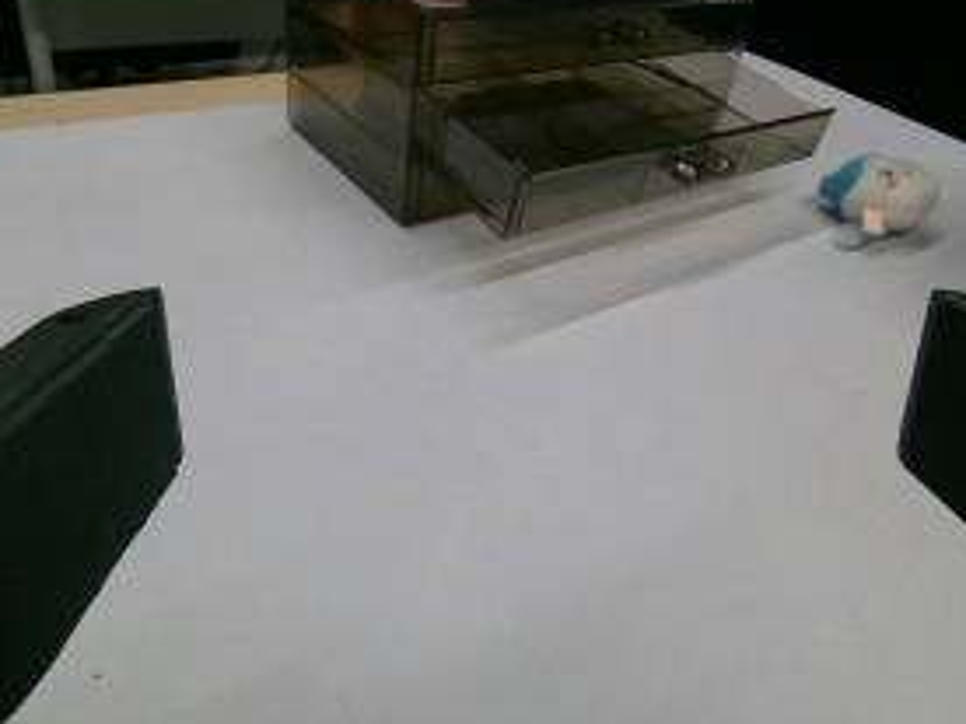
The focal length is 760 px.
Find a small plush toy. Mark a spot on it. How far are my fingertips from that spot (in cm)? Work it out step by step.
Where the fingertips would meet: pixel (558, 325), depth ~ 11.2 cm
Small plush toy: pixel (880, 190), depth ~ 42.5 cm
Ahead = object depth - fingertip depth = 42.5 - 11.2 = 31.3 cm
Right of the fingertips ~ 20.9 cm
Down from the fingertips ~ -7.0 cm
Total distance = sqrt(ahead**2 + right**2 + down**2) = sqrt(31.3**2 + 20.9**2 + (-7.0)**2) = 38.3 cm
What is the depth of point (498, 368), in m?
0.30
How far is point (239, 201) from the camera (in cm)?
37.3
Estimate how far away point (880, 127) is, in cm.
61.2
